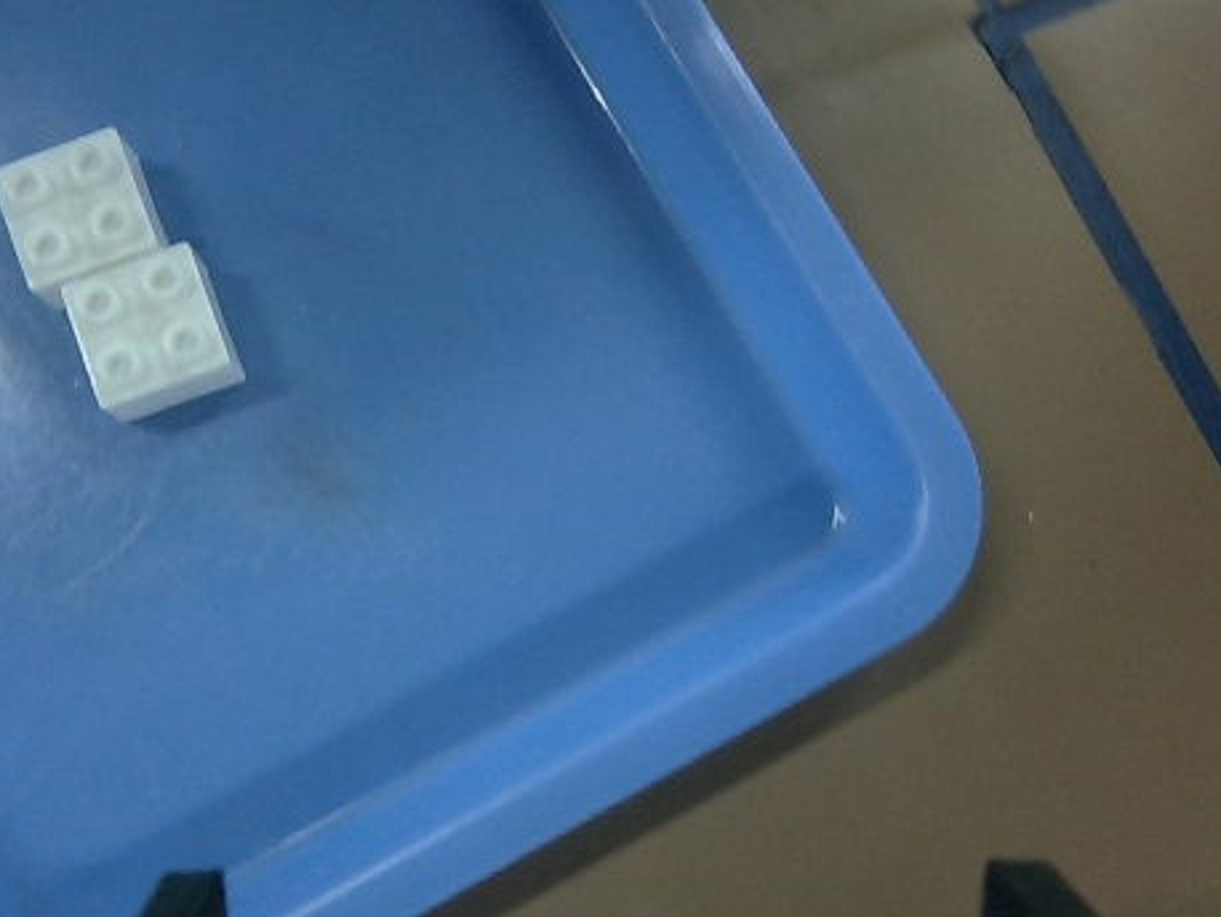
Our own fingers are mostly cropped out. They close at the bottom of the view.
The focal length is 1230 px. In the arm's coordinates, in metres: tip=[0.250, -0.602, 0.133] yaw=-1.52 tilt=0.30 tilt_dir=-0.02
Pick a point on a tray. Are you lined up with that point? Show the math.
Tray: pixel (587, 462)
Going straight down, the gripper lands at: (558, 826)
Offset right in the picture ≈ 0.010 m
Offset up in the picture ≈ 0.084 m
Picture right, in the arm's axes = (cos(yaw), sin(yaw)) = (cos(-1.52), sin(-1.52)) = (0.051, -0.999)
Picture up, in the arm's axes = (-sin(yaw), cos(yaw)) = (0.999, 0.051)
Move = offset right · picture right + offset up · picture up = 0.010 · (0.051, -0.999) + 0.084 · (0.999, 0.051) = (0.084, -0.006) m
Goal = tip + move = (0.250, -0.602) + (0.084, -0.006) = (0.334, -0.608) m
Distance to move = √(0.084² + (-0.006)²) = 0.084 m
Lined up (within 0.02 m)? 0.084 ≥ 0.02, so no
